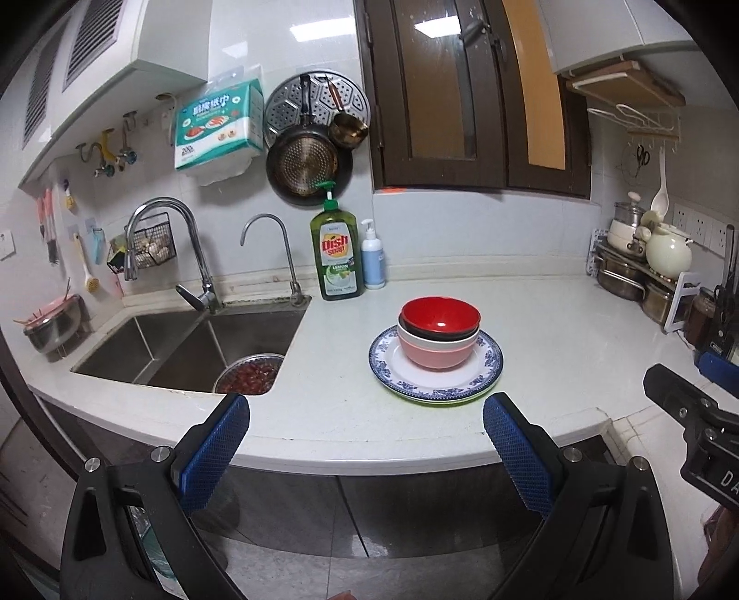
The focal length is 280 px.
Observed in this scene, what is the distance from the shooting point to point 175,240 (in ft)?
2.492

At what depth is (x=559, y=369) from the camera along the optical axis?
1.311 feet

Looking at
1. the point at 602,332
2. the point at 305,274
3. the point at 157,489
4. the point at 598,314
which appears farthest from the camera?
the point at 305,274

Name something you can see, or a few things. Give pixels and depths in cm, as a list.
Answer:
- pink bowl [437,357]: 38.4 cm
- blue-rimmed plate [485,364]: 41.0 cm

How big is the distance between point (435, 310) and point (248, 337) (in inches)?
21.74

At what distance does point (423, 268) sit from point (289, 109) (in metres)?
0.572

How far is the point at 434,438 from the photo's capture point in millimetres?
326

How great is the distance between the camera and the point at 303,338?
56.8 cm

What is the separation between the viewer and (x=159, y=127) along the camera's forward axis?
0.569m

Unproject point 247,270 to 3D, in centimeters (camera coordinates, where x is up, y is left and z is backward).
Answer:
(13.1, 36.1, -80.4)

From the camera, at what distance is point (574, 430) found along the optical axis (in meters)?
0.288

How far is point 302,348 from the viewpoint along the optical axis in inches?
21.02

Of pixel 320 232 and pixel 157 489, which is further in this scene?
pixel 320 232

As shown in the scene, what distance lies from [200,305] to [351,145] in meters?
0.570

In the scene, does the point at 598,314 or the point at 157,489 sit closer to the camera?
the point at 157,489

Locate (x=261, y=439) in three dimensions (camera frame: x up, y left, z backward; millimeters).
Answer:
(-172, 143, -343)

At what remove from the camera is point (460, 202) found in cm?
69.1

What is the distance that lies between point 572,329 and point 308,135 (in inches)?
29.51
